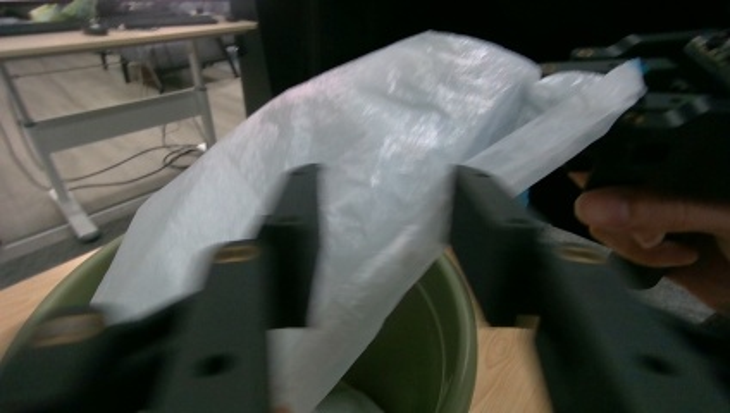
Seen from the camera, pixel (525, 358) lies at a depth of 39.0 cm.
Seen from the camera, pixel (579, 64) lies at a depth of 15.1 cm.
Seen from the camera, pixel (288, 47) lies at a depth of 166.2 cm.
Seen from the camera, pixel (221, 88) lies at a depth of 326.1 cm.
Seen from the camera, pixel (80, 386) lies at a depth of 5.6 cm.
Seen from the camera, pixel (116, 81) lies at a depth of 329.7 cm.
